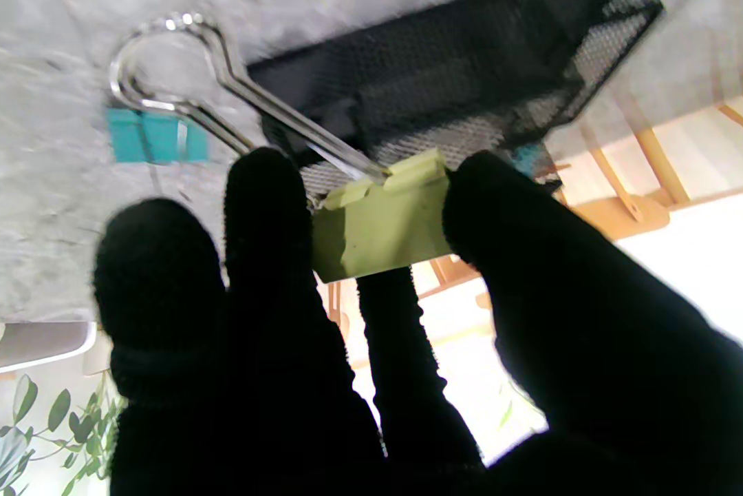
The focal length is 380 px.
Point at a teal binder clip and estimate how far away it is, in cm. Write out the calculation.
Position in the image: (157, 135)
Edges: (156, 164), (158, 112)
Span in the image = √((158 − 156)² + (164 − 112)²) = 52 px
Physical span ≈ 2.9 cm
Depth = focal length × physical span / span in the image = 380 × 2.9 / 52 = 21.2 cm
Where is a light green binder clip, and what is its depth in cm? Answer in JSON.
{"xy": [383, 224], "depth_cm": 11.0}
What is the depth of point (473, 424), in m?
0.404
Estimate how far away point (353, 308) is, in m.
0.512
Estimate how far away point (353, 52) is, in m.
0.195
